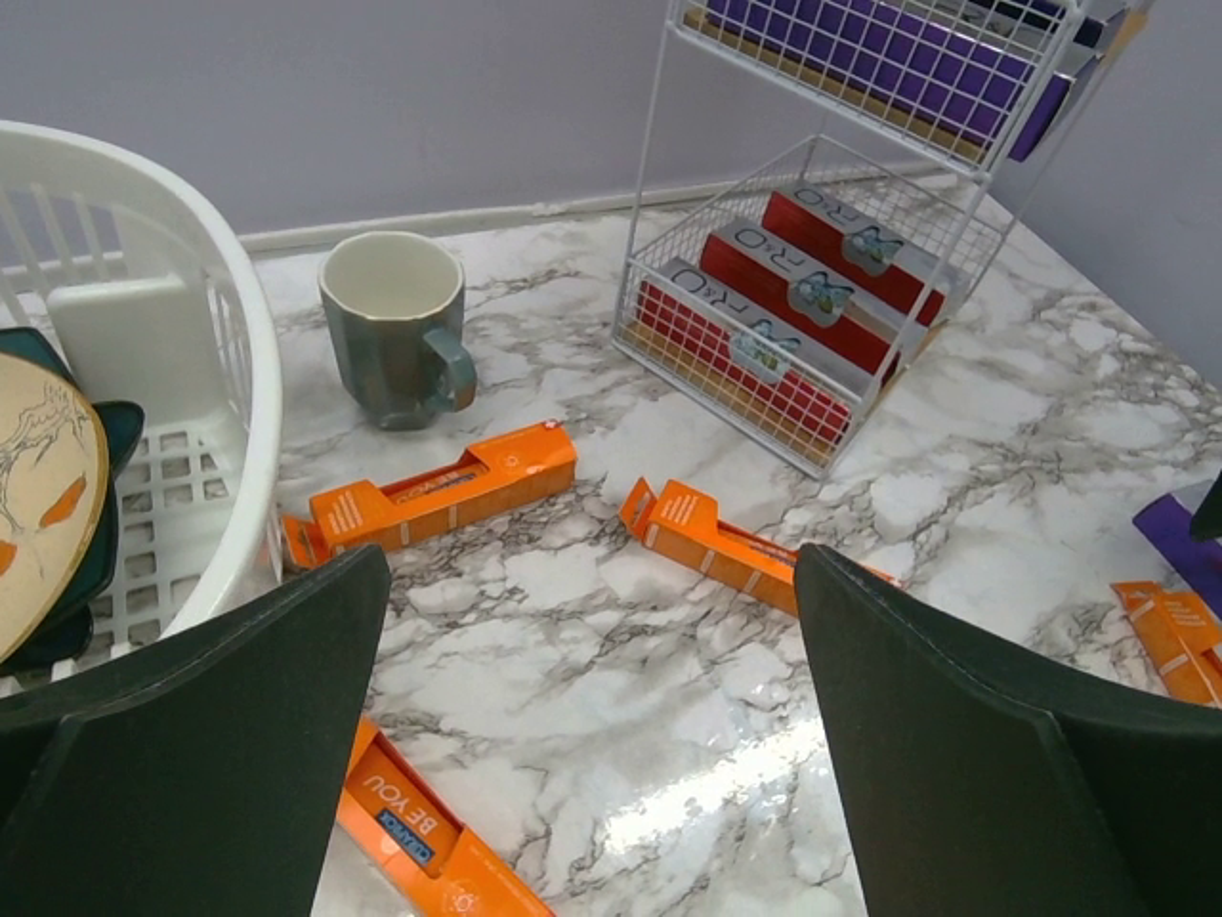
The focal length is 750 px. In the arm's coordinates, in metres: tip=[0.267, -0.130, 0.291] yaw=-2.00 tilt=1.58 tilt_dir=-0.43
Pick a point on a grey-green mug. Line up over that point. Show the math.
Grey-green mug: pixel (392, 287)
Going straight down, the gripper lands at: (519, 875)
Error right in the picture ≈ -0.110 m
Error up in the picture ≈ 0.306 m
Picture right, in the arm's axes = (cos(yaw), sin(yaw)) = (cos(-2.00), sin(-2.00)) = (-0.416, -0.909)
Picture up, in the arm's axes = (-sin(yaw), cos(yaw)) = (0.909, -0.416)
Move = error right * picture right + error up * picture up = -0.110 * (-0.416, -0.909) + 0.306 * (0.909, -0.416) = (0.324, -0.027) m
New position = tip + move = (0.267, -0.130) + (0.324, -0.027) = (0.591, -0.157) m
Distance to move = sqrt(0.324^2 + (-0.027)^2) = 0.325 m
Lined up already (within 0.02 m)? 0.325 >= 0.02, so no
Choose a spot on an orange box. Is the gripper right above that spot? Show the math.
Orange box: pixel (396, 820)
Going straight down, the gripper lands at: (519, 875)
Error right in the picture ≈ -0.059 m
Error up in the picture ≈ 0.015 m
Picture right, in the arm's axes = (cos(yaw), sin(yaw)) = (cos(-2.00), sin(-2.00)) = (-0.416, -0.909)
Picture up, in the arm's axes = (-sin(yaw), cos(yaw)) = (0.909, -0.416)
Move = error right * picture right + error up * picture up = -0.059 * (-0.416, -0.909) + 0.015 * (0.909, -0.416) = (0.038, 0.047) m
New position = tip + move = (0.267, -0.130) + (0.038, 0.047) = (0.305, -0.083) m
Distance to move = sqrt(0.038^2 + 0.047^2) = 0.060 m
Lined up (within 0.02 m)? 0.060 >= 0.02, so no
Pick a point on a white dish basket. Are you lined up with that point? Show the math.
White dish basket: pixel (121, 262)
Going straight down, the gripper lands at: (519, 875)
Error right in the picture ≈ -0.267 m
Error up in the picture ≈ 0.296 m
Picture right, in the arm's axes = (cos(yaw), sin(yaw)) = (cos(-2.00), sin(-2.00)) = (-0.416, -0.909)
Picture up, in the arm's axes = (-sin(yaw), cos(yaw)) = (0.909, -0.416)
Move = error right * picture right + error up * picture up = -0.267 * (-0.416, -0.909) + 0.296 * (0.909, -0.416) = (0.380, 0.120) m
New position = tip + move = (0.267, -0.130) + (0.380, 0.120) = (0.647, -0.010) m
Distance to move = sqrt(0.380^2 + 0.120^2) = 0.398 m
Lined up (within 0.02 m)? 0.398 >= 0.02, so no
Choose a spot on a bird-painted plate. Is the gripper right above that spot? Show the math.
Bird-painted plate: pixel (52, 440)
Going straight down, the gripper lands at: (519, 875)
Error right in the picture ≈ -0.253 m
Error up in the picture ≈ 0.169 m
Picture right, in the arm's axes = (cos(yaw), sin(yaw)) = (cos(-2.00), sin(-2.00)) = (-0.416, -0.909)
Picture up, in the arm's axes = (-sin(yaw), cos(yaw)) = (0.909, -0.416)
Move = error right * picture right + error up * picture up = -0.253 * (-0.416, -0.909) + 0.169 * (0.909, -0.416) = (0.259, 0.160) m
New position = tip + move = (0.267, -0.130) + (0.259, 0.160) = (0.526, 0.030) m
Distance to move = sqrt(0.259^2 + 0.160^2) = 0.304 m
Lined up (within 0.02 m)? 0.304 >= 0.02, so no
